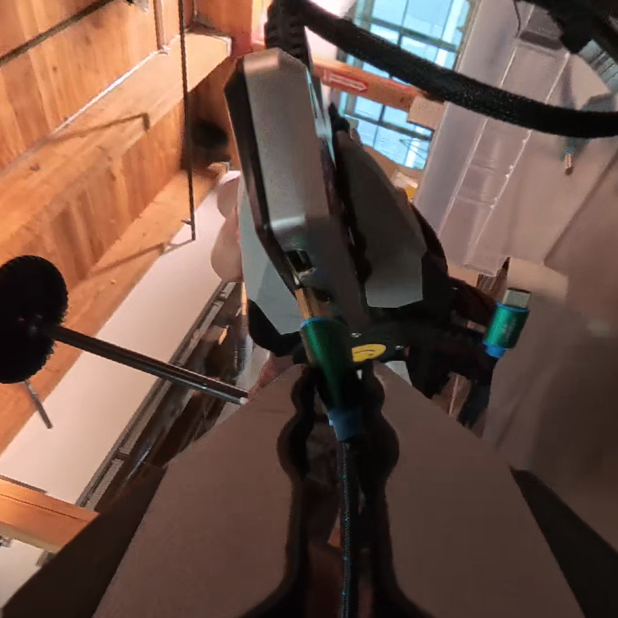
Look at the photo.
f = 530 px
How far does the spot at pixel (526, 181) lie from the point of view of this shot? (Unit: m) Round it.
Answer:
Its depth is about 0.36 m.
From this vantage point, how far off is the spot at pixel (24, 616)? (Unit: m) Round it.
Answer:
It's about 0.06 m away.
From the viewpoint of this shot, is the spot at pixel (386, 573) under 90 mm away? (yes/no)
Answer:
yes
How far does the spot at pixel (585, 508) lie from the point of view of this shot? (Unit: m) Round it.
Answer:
Roughly 0.18 m from the viewpoint.
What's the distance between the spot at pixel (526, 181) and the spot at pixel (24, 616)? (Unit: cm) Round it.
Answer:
That's roughly 36 cm.
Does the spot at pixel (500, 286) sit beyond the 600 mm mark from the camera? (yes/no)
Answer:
no
